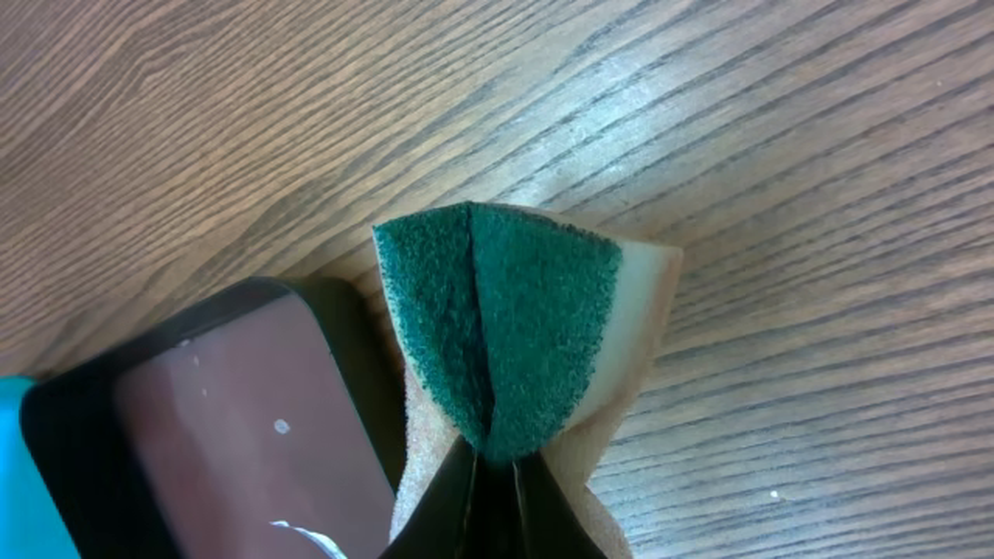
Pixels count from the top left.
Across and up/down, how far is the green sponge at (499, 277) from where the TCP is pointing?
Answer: right by 0.1 inches, up by 1.4 inches
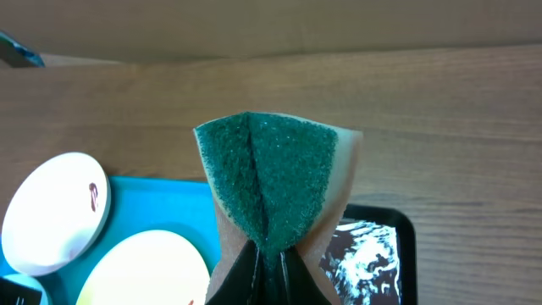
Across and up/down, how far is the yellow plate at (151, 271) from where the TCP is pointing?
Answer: left by 6.2 inches, down by 8.9 inches
